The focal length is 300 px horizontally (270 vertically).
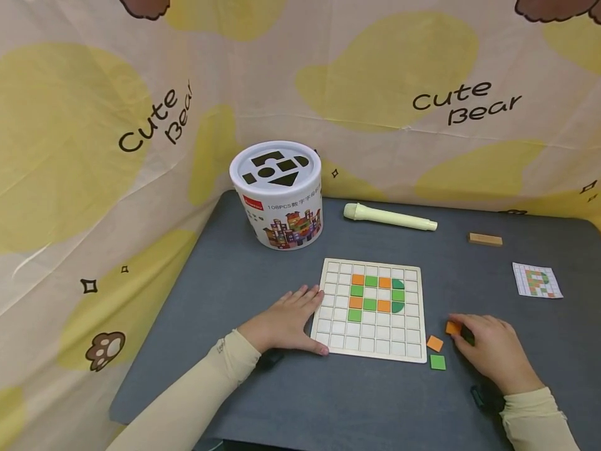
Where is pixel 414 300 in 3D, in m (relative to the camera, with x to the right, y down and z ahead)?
(0.243, 0.177, 0.607)

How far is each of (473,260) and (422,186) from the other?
23.2cm

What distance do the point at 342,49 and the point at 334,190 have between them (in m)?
0.352

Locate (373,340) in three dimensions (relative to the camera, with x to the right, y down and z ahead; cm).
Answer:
(14.3, 25.0, 56.7)

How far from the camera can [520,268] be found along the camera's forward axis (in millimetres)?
636

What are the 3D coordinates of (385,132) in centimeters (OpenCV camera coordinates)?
(17.7, -21.6, 60.1)

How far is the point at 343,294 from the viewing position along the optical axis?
63.4cm

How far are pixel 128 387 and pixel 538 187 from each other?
37.58 inches

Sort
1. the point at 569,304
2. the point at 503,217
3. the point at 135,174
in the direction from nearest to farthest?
the point at 135,174 → the point at 569,304 → the point at 503,217

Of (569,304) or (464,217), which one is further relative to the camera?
(464,217)

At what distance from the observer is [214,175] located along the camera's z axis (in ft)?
2.538

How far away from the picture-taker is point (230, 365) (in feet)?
1.509

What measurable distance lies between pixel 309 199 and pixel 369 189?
0.698 feet

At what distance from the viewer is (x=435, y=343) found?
0.551m

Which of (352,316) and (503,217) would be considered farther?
(503,217)

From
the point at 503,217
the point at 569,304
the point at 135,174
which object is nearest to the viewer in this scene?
the point at 135,174

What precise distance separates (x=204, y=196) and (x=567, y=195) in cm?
87.8

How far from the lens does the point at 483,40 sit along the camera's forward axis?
0.425m

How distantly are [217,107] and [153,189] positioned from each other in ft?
0.821

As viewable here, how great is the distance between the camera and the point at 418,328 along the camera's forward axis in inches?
22.47

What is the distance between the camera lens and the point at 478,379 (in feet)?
1.598

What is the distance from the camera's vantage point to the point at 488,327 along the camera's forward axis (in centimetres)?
47.5

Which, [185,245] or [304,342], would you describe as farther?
[185,245]
